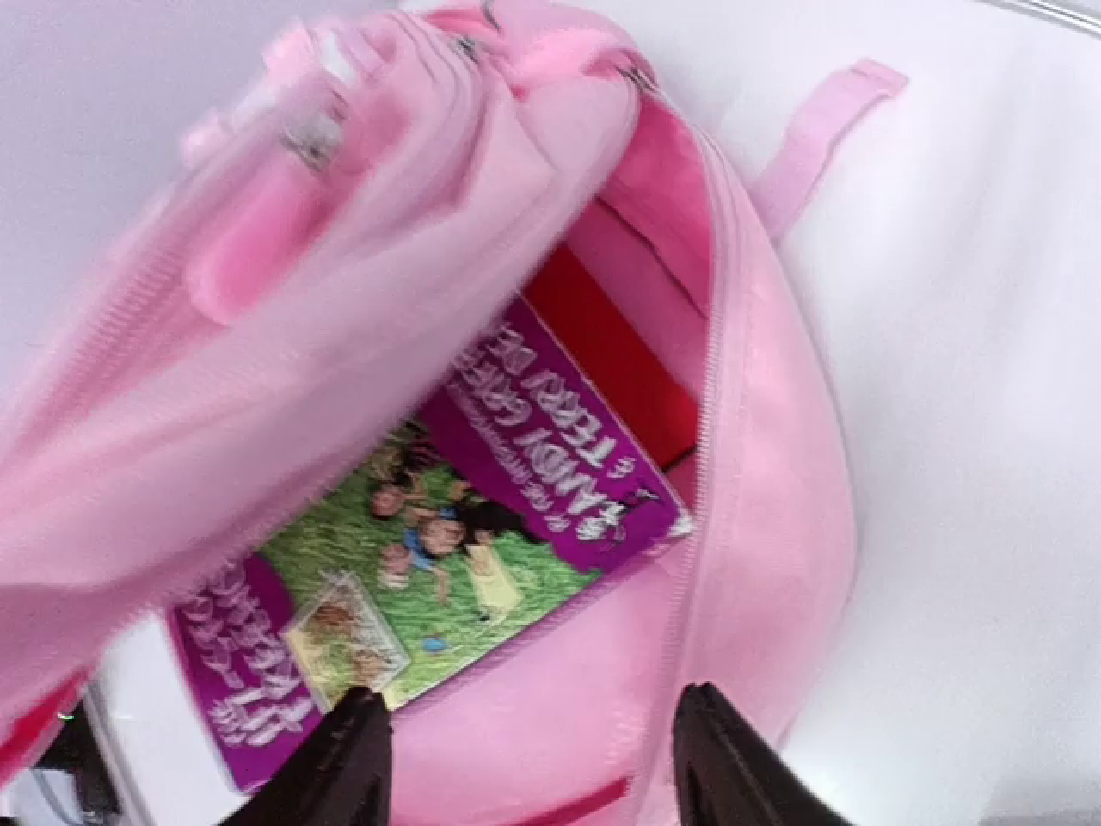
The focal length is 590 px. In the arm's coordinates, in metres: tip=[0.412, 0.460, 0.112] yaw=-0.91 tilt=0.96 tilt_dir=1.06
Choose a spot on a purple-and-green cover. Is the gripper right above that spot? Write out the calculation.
Purple-and-green cover: at (465, 551)
Where the gripper would land: (702, 673)
Gap right in the image: about -0.056 m
Gap up in the image: about 0.040 m
Image right, in the arm's axes = (cos(yaw), sin(yaw)) = (cos(-0.91), sin(-0.91)) = (0.614, -0.790)
Image up, in the arm's axes = (-sin(yaw), cos(yaw)) = (0.790, 0.614)
Move = gap right * image right + gap up * image up = -0.056 * (0.614, -0.790) + 0.040 * (0.790, 0.614) = (-0.003, 0.069) m
Goal = tip + move = (0.412, 0.460) + (-0.003, 0.069) = (0.409, 0.529) m
Distance to move = sqrt((-0.003)^2 + 0.069^2) = 0.069 m
Lined up (within 0.02 m)? 0.069 >= 0.02, so no
